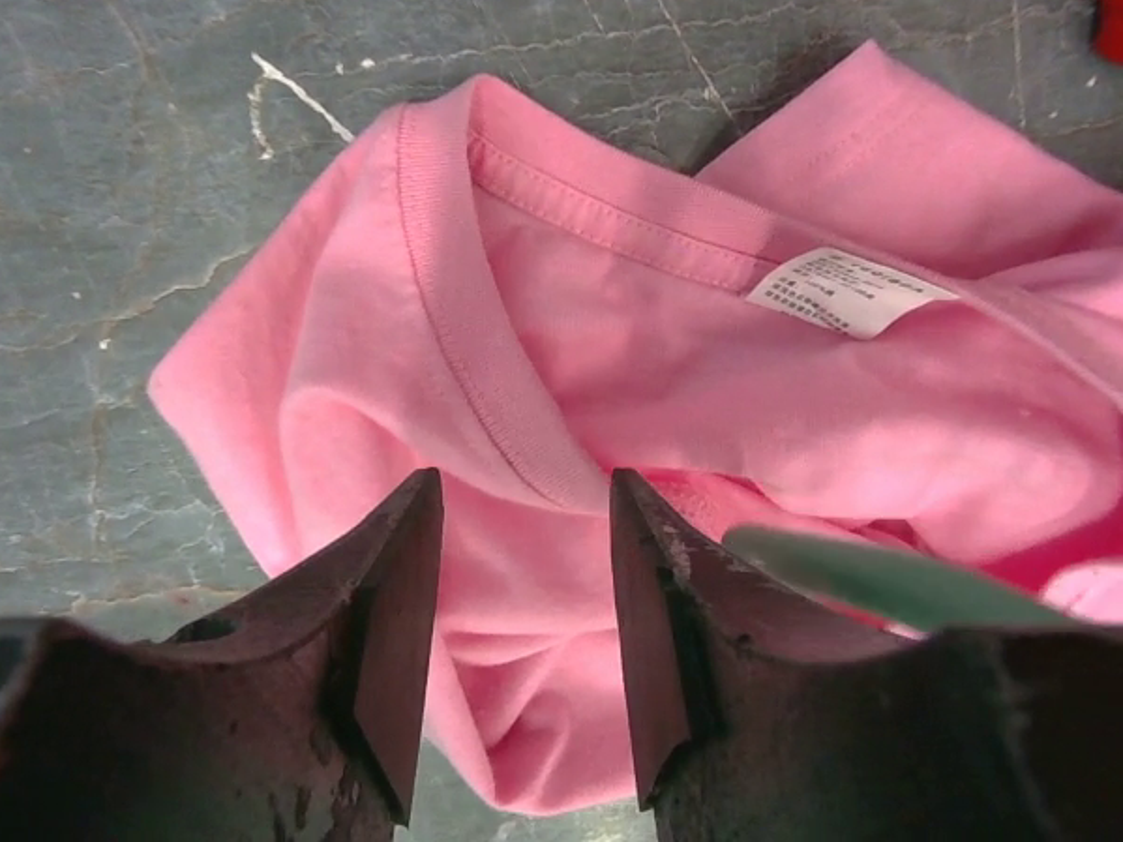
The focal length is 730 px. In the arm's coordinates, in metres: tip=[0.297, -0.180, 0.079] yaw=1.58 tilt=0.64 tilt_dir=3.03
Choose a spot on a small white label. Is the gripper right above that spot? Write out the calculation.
Small white label: at (837, 289)
Spot straight below the gripper: (520, 472)
Gap right in the picture ≈ 0.075 m
Gap up in the picture ≈ 0.035 m
Picture right, in the arm's axes = (cos(yaw), sin(yaw)) = (cos(1.58), sin(1.58)) = (-0.009, 1.000)
Picture up, in the arm's axes = (-sin(yaw), cos(yaw)) = (-1.000, -0.009)
Move = gap right × picture right + gap up × picture up = 0.075 × (-0.009, 1.000) + 0.035 × (-1.000, -0.009) = (-0.036, 0.075) m
Target = tip + move = (0.297, -0.180) + (-0.036, 0.075) = (0.261, -0.105) m
Length of the move = √((-0.036)² + 0.075²) = 0.083 m
Lined up (within 0.02 m)? 0.083 ≥ 0.02, so no
